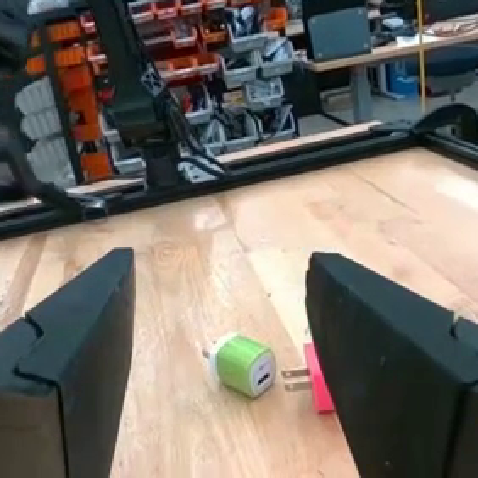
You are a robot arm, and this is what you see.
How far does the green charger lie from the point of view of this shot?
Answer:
I'd estimate 35.9 cm.
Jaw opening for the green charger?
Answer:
Approximately 4.5 cm.
